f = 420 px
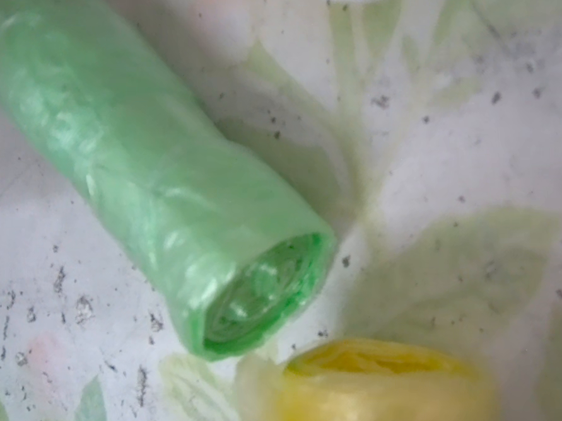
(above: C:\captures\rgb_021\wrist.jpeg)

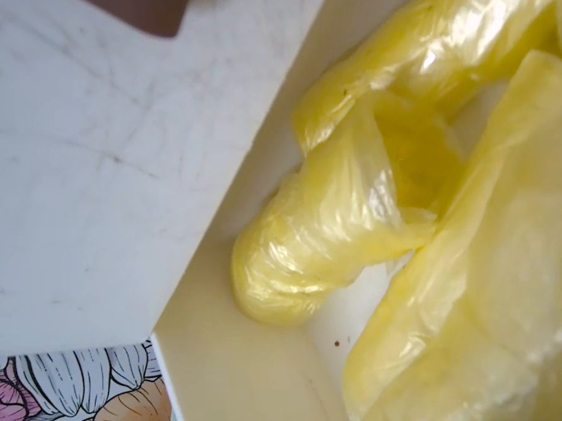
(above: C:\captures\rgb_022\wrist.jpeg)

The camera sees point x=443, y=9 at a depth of 10.7cm.
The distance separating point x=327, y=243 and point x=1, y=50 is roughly 7.6cm.
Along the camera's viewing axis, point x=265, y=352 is 17.8cm out.
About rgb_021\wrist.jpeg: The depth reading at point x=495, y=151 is 8.1cm.
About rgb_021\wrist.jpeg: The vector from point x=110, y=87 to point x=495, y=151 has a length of 8.7cm.
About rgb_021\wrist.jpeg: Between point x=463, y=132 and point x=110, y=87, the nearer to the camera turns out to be point x=463, y=132.
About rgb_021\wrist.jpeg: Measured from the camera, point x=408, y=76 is 9.4cm away.
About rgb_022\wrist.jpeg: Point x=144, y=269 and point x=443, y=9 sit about 10.5cm from each other.
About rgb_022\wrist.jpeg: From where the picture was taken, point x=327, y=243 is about 12.4cm away.
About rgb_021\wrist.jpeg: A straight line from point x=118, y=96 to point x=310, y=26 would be 4.6cm long.
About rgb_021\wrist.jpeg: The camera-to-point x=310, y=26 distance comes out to 11.0cm.
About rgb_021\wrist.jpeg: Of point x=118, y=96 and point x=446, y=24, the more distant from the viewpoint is point x=118, y=96.
